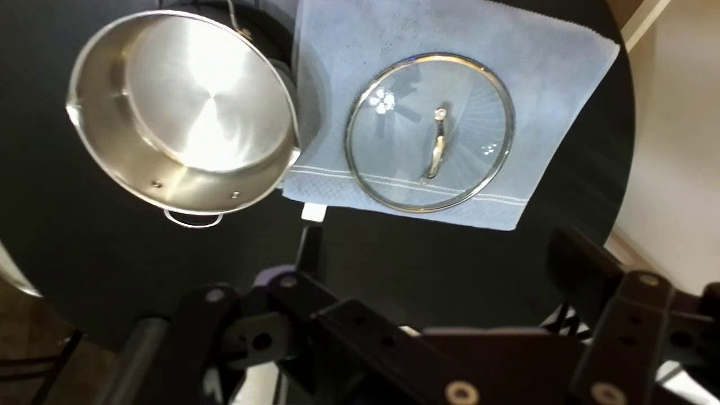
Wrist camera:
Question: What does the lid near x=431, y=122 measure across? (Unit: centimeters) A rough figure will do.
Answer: 25cm.

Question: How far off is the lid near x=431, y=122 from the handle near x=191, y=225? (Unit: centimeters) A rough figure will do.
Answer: 42cm.

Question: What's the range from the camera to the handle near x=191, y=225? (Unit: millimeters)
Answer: 678mm.

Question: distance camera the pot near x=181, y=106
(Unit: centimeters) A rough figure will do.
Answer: 58cm.

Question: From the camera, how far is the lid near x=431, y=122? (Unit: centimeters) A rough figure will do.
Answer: 61cm.

